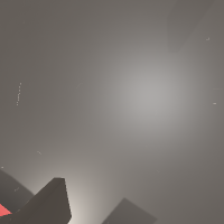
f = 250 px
[INFO] depth of the point at (217, 54) (cm): 14.7
[INFO] camera depth of the point at (121, 66) (cm): 16.1
[INFO] camera range to the point at (151, 190) (cm): 17.6
[INFO] distance between the point at (188, 170) and the point at (21, 16) (cm): 16.8
[INFO] depth at the point at (21, 16) (cm): 16.8
[INFO] the point at (188, 170) depth estimate (cm): 16.7
